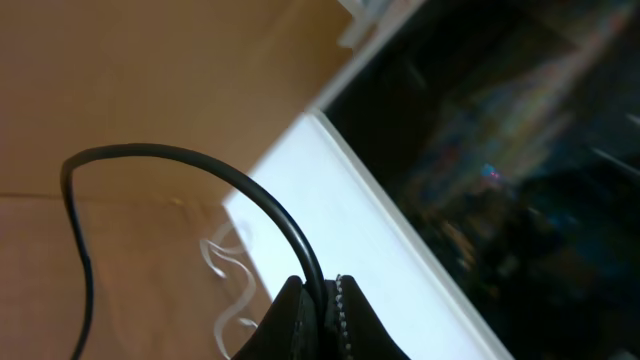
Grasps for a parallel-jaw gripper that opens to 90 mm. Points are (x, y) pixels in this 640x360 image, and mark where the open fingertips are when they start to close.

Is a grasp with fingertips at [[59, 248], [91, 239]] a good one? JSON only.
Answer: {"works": true}

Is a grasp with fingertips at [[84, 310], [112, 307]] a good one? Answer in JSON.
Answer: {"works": false, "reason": "misses"}

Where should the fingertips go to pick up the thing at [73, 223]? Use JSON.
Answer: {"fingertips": [[68, 261], [95, 257]]}

